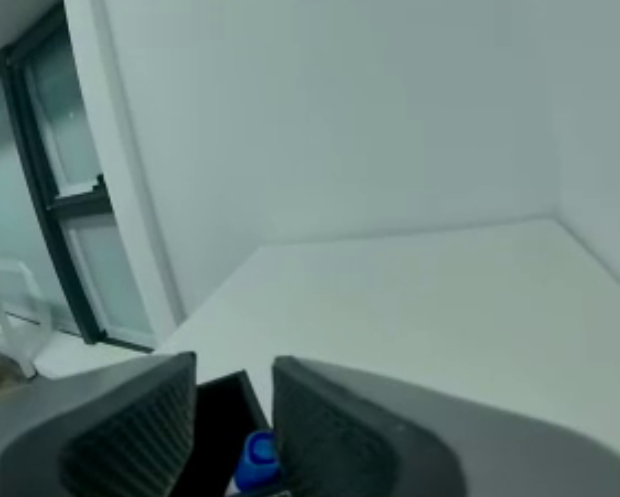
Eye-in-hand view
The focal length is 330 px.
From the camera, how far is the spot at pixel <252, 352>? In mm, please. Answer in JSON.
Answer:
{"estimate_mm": 422}
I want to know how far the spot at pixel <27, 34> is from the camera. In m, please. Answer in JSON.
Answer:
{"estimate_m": 0.974}
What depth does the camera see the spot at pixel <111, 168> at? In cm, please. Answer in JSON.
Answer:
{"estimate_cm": 78.2}
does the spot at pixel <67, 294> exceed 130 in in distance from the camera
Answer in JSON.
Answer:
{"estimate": false}
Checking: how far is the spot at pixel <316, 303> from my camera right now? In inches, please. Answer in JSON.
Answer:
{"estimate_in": 19.8}
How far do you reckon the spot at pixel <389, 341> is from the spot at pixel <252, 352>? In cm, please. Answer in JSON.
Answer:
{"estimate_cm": 16.8}
